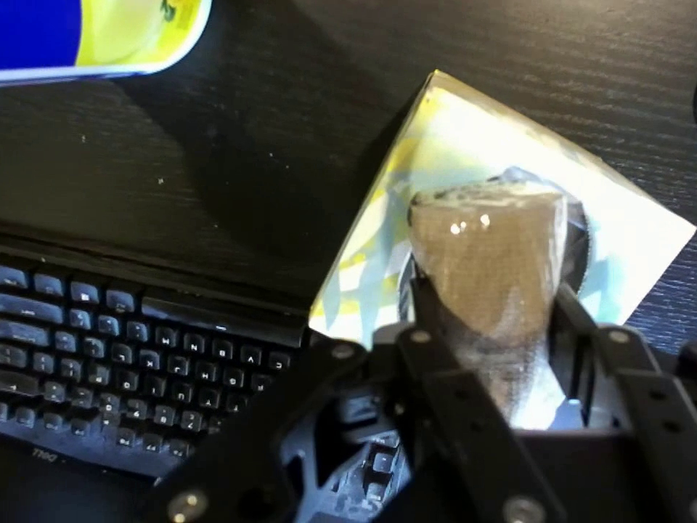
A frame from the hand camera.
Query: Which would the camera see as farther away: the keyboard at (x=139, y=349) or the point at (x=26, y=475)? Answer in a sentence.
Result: As for the keyboard at (x=139, y=349) and the point at (x=26, y=475), the farther away is the keyboard at (x=139, y=349).
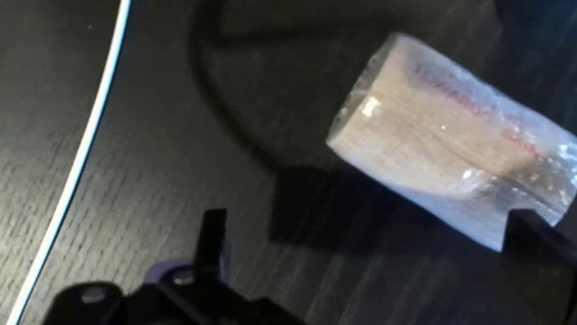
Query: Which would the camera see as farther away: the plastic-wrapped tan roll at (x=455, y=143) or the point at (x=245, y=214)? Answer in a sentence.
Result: As for the plastic-wrapped tan roll at (x=455, y=143) and the point at (x=245, y=214), the farther away is the point at (x=245, y=214).
